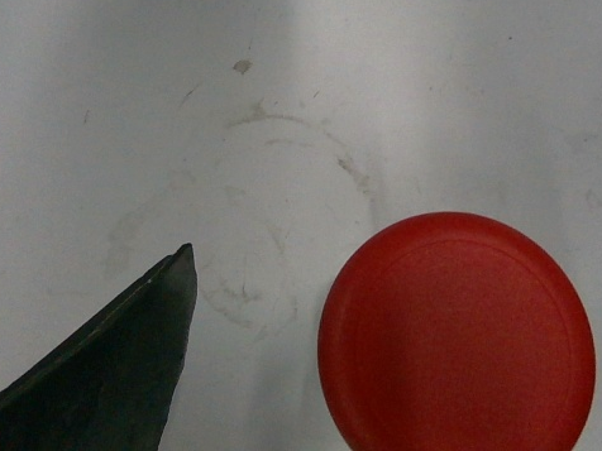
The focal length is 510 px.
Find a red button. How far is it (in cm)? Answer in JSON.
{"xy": [455, 340], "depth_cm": 7.3}
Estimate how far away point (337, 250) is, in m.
0.143
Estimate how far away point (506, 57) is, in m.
0.166
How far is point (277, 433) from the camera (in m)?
0.129
